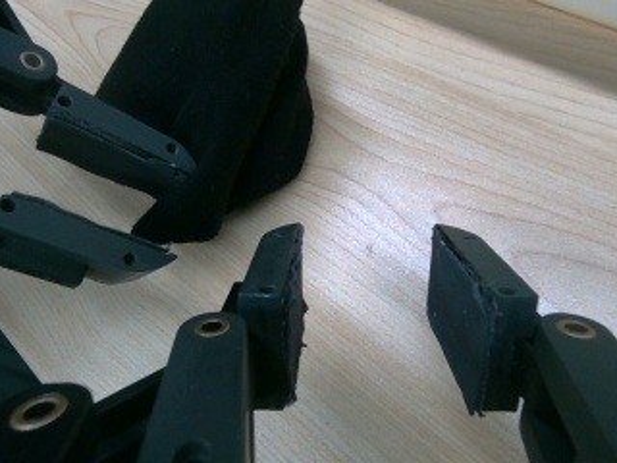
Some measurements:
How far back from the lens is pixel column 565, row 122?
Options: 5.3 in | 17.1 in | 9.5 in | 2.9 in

5.3 in

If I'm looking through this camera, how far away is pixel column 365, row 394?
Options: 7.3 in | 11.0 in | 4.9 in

4.9 in

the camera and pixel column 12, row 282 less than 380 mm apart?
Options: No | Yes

Yes

